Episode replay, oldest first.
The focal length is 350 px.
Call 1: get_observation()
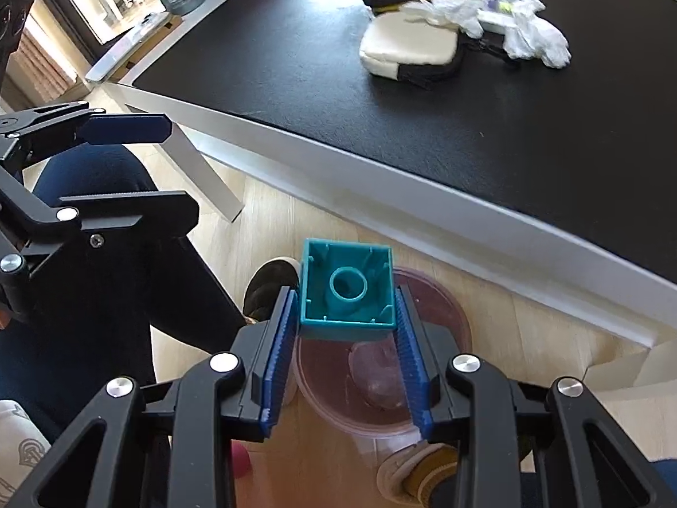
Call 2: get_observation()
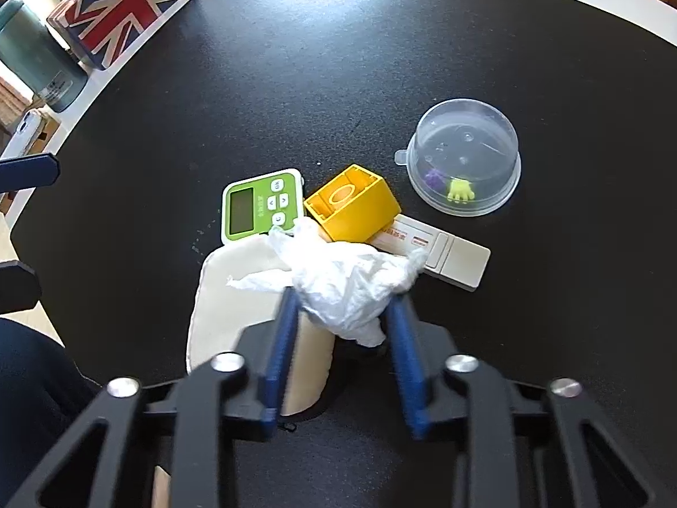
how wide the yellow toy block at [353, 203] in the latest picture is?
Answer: It's about 34 mm across.
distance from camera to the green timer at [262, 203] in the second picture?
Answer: I'd say 183 mm.
